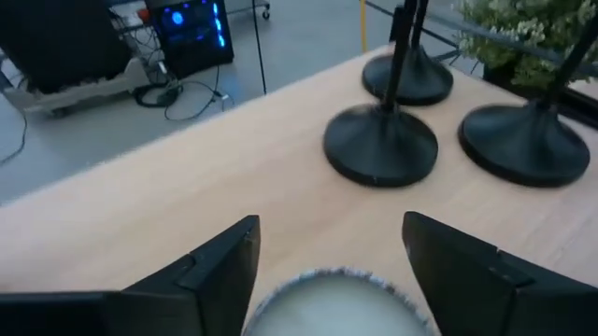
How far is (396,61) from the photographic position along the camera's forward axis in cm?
14.3

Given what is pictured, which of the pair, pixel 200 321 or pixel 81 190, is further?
pixel 81 190

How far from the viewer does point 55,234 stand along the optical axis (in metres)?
0.15

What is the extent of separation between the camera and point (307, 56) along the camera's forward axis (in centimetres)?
232.8

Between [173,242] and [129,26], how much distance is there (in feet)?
8.09

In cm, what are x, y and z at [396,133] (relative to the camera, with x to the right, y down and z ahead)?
(5.3, -2.1, 16.8)

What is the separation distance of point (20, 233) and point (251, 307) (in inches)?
4.84

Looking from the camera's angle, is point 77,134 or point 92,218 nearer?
point 92,218

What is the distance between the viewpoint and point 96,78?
1.91 m

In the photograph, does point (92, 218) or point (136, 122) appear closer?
point (92, 218)

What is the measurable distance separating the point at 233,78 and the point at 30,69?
3.790 feet

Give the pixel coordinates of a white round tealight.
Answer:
[333, 299]

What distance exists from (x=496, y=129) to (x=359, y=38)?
2.62 m

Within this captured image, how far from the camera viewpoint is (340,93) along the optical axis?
22.4cm

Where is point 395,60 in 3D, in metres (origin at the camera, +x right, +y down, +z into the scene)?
(0.045, -0.052, 0.143)

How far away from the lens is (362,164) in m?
0.16

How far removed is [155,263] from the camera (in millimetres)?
136

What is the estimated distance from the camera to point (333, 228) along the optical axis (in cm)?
14.7
